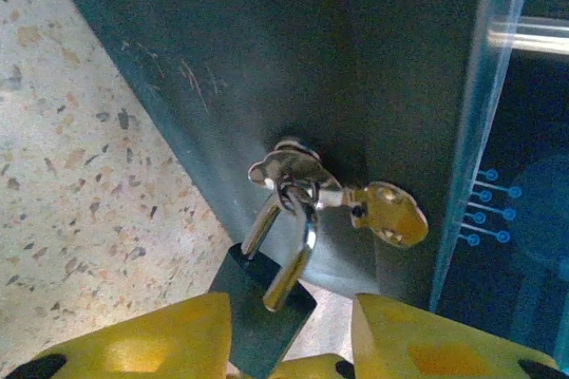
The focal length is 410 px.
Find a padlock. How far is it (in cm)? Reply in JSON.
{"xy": [271, 306], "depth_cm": 9.0}
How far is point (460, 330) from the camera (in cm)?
7.1
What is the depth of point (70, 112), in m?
0.09
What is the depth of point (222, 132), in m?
0.09
